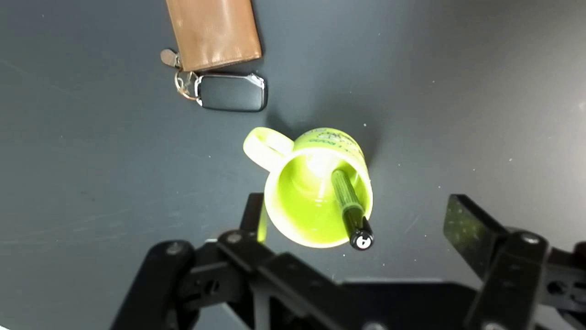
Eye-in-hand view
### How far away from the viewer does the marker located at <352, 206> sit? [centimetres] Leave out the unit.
26.0

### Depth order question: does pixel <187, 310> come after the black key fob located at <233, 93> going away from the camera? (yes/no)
No.

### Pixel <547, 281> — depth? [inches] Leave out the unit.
4.5

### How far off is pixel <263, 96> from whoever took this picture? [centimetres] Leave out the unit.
33.6

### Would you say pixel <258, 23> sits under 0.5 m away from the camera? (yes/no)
Yes.

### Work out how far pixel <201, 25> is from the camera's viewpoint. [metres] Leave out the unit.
0.311

